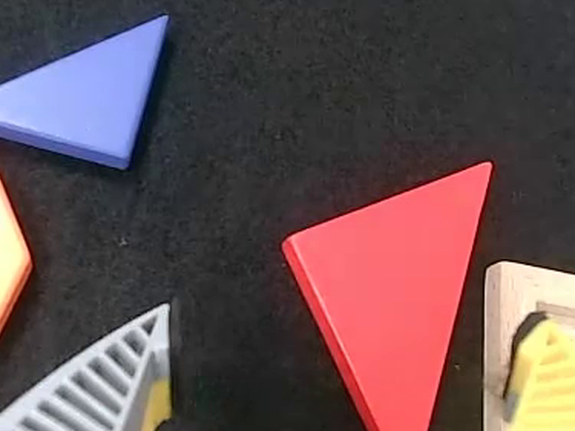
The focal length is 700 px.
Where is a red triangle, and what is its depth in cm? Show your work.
Pixel: (377, 270)
Edge pixels: (302, 291), (451, 327)
Span in pixels = √((451 − 302)² + (327 − 291)²) = 153 px
Physical span ≈ 3.9 cm
Depth = focal length × physical span / span in pixels = 700 × 3.9 / 153 = 17.8 cm
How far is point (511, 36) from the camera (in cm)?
23.5
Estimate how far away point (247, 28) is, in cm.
21.7
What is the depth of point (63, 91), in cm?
19.0
